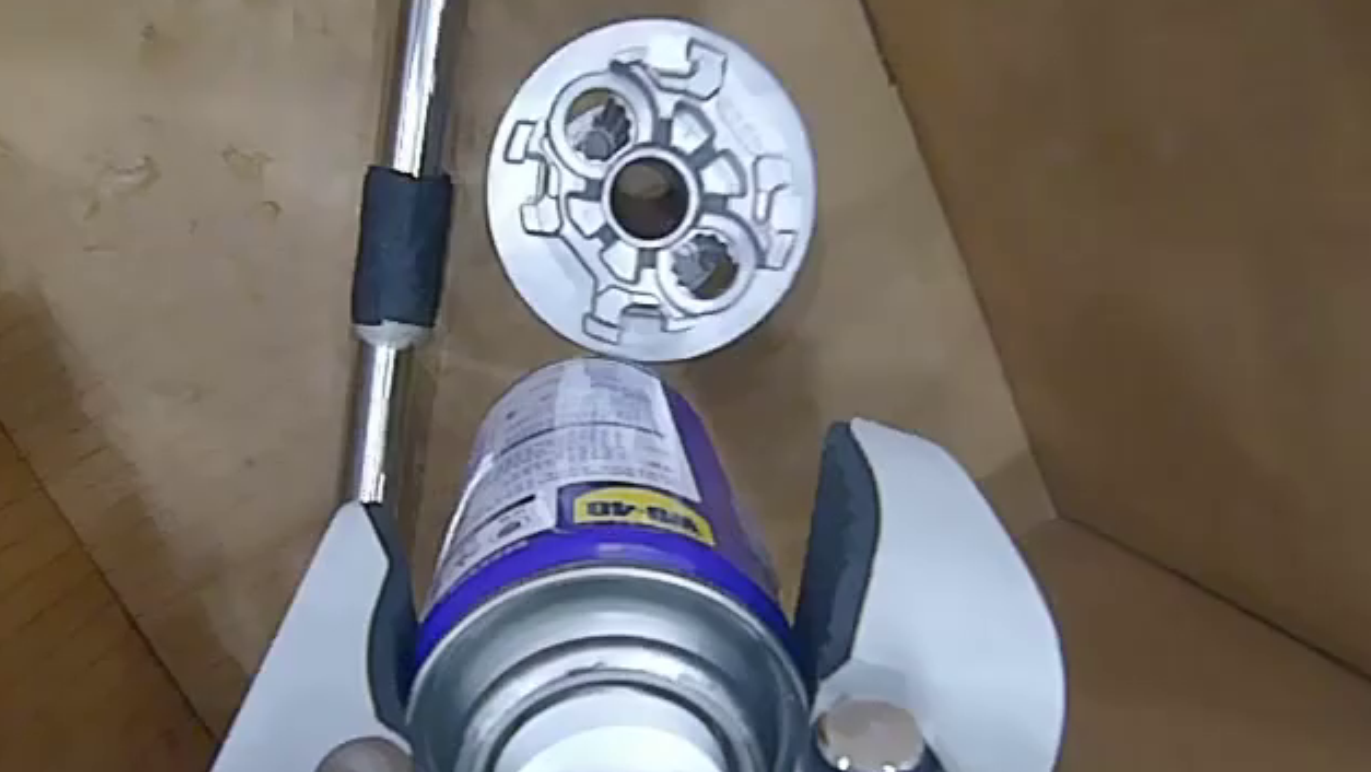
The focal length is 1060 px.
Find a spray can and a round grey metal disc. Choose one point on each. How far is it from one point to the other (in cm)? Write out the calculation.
Spray can: pixel (604, 707), depth: about 9.6 cm
Round grey metal disc: pixel (652, 162), depth: about 18.5 cm
Difference across the image: about 7.5 cm
Depth difference = 18.5 - 9.6 = 8.9 cm
Total distance = sqrt(difference across the image^2 + depth difference^2) = sqrt(7.5^2 + 8.9^2) = 11.6 cm
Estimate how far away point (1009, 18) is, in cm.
17.6
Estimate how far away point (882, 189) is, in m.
0.247
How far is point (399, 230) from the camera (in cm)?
22.6
